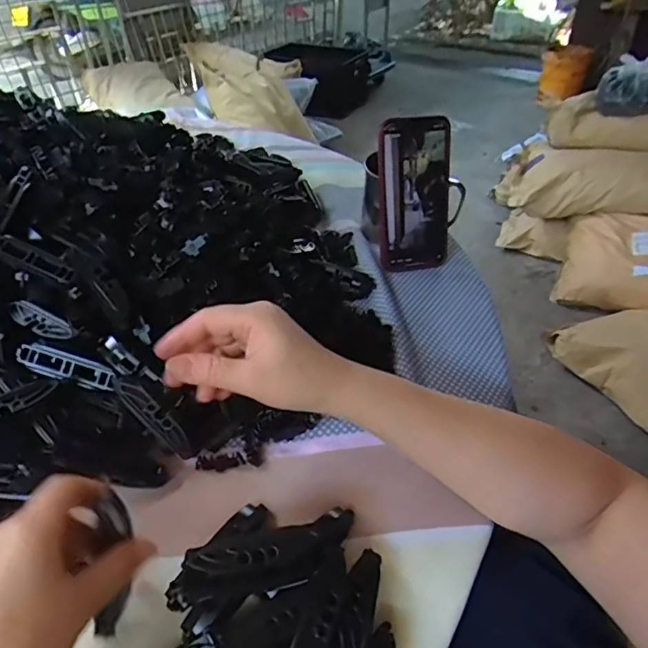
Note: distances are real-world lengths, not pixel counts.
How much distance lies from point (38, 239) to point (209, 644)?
343 mm

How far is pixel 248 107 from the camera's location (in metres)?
2.273

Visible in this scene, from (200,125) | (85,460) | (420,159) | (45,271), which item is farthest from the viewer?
(200,125)

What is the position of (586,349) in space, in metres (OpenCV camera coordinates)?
(0.781, 0.077, 1.542)

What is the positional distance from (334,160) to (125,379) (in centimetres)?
55.1

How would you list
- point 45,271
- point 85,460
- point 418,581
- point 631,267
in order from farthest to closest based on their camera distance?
point 631,267
point 45,271
point 85,460
point 418,581

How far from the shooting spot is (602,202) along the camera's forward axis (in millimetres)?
1861

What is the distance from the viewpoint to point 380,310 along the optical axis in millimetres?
526

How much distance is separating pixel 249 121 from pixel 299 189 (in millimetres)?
1799

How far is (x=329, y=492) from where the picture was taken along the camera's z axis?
376 mm

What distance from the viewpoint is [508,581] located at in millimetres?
401

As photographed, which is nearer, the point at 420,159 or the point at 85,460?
the point at 85,460

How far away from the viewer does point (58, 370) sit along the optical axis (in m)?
0.385

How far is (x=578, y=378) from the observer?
1.537 metres

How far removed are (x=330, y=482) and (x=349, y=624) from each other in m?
0.109

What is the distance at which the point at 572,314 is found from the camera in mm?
1900

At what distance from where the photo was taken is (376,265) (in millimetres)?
585

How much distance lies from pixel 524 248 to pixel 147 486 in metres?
2.143

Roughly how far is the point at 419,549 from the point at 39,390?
0.282m

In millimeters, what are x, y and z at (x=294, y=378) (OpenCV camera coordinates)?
(-18, 33, 318)

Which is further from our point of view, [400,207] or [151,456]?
[400,207]

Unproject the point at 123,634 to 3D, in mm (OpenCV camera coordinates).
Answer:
(-115, 179, 299)

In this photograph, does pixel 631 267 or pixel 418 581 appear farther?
pixel 631 267
